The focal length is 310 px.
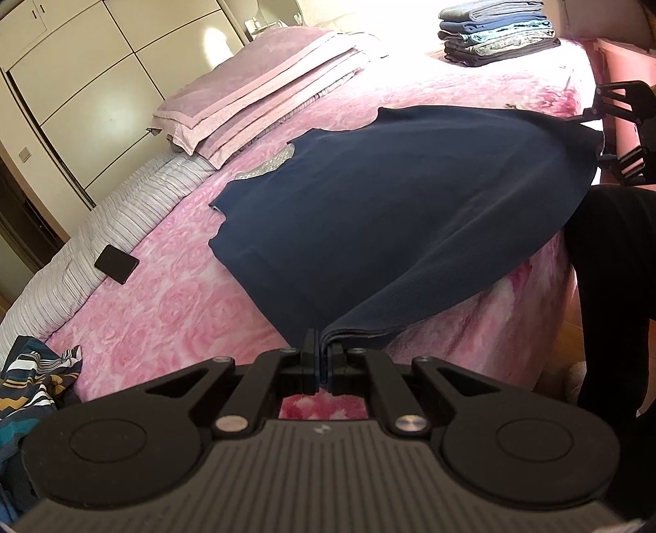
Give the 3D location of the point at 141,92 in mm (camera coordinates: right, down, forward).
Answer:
(-1181, -1123, 1509)

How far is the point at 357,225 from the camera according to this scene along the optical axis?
333 millimetres

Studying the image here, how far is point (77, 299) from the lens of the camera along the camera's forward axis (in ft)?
2.066

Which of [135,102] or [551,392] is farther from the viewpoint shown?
[135,102]

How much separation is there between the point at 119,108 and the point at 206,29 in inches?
32.91

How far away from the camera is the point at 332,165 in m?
0.469

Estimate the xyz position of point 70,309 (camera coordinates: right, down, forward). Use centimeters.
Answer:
(-68.6, 12.3, 61.6)

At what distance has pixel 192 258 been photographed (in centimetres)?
51.0

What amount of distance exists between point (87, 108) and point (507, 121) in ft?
7.038

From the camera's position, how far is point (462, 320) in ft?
0.681

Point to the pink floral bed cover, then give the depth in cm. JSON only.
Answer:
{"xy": [185, 307], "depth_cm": 40.5}

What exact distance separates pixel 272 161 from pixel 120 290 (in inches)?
17.98

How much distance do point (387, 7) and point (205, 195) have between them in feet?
4.001

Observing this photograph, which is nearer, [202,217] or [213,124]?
[202,217]

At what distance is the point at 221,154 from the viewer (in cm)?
82.3

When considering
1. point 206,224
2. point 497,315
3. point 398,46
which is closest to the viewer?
point 497,315

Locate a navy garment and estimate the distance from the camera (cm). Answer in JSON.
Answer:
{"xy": [389, 205], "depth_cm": 32.9}

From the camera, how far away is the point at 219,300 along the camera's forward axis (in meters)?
0.372

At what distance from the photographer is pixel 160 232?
706mm
